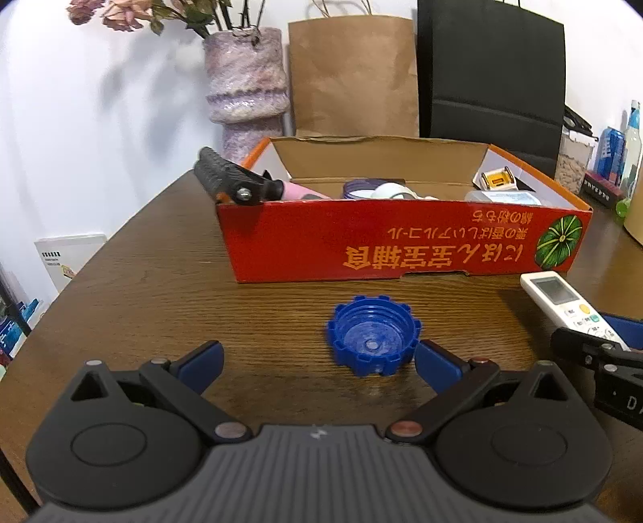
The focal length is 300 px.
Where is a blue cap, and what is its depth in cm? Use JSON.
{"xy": [373, 334], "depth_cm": 16.8}
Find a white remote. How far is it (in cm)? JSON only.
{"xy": [563, 305], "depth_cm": 15.0}
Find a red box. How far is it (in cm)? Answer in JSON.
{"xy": [304, 240], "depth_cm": 20.5}
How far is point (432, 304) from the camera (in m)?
0.205
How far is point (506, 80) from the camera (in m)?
0.323
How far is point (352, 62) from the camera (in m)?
0.379
